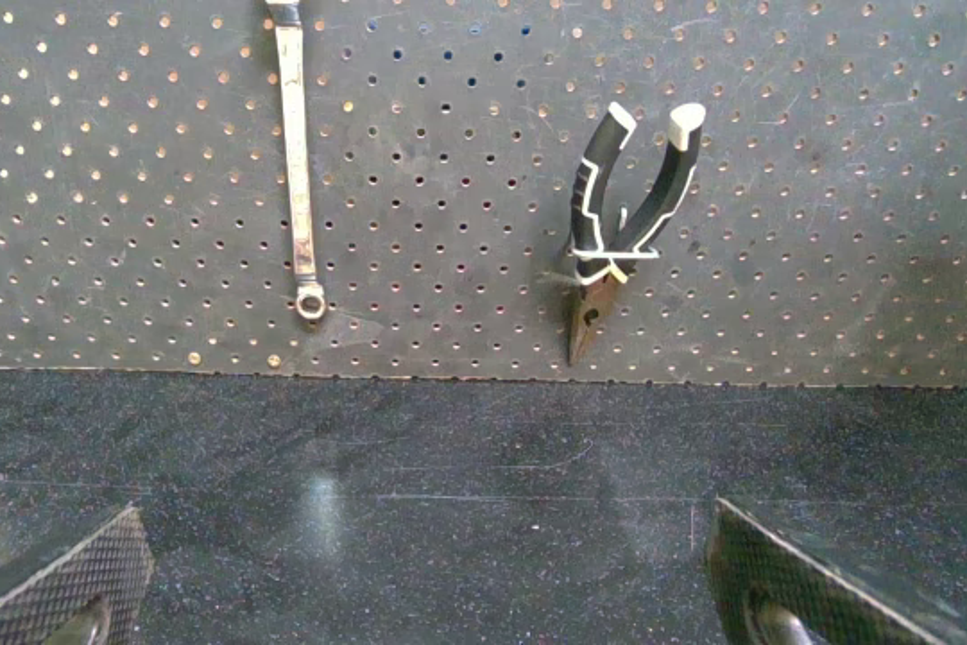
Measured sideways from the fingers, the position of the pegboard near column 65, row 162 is 21.0 cm to the left.
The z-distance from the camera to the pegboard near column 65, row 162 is 32.2 cm.
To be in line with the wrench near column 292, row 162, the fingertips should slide 8.2 cm to the left.
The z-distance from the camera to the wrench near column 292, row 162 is 31.7 cm.
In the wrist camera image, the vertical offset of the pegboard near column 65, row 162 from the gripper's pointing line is 1.1 cm up.
